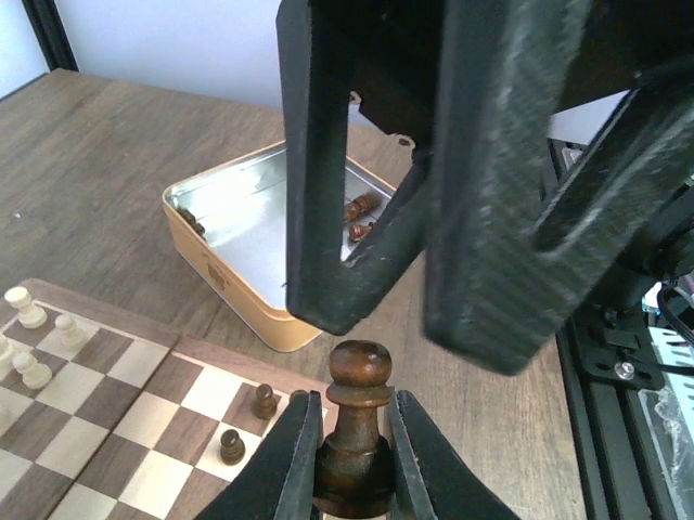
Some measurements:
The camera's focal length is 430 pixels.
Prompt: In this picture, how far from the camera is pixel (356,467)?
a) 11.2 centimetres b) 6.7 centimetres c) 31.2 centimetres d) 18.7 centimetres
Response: b)

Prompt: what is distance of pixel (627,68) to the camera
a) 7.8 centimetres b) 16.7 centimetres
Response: a)

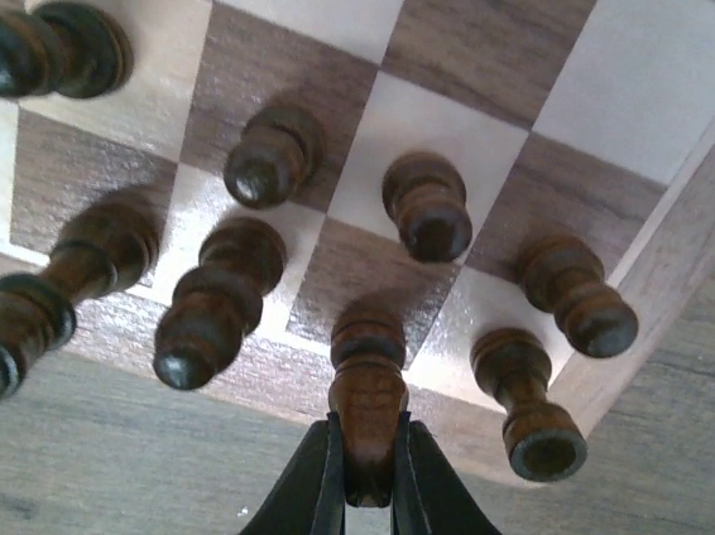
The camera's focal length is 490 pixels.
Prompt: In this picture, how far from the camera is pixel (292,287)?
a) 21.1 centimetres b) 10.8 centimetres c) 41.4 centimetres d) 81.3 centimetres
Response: b)

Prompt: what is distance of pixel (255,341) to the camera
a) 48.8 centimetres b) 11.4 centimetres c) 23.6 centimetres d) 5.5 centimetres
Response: b)

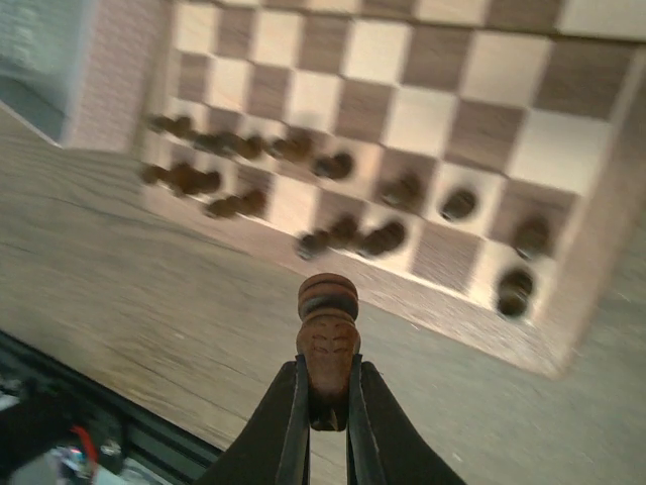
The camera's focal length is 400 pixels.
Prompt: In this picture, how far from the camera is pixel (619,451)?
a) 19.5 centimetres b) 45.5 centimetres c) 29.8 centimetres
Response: a)

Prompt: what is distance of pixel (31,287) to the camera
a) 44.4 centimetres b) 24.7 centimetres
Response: a)

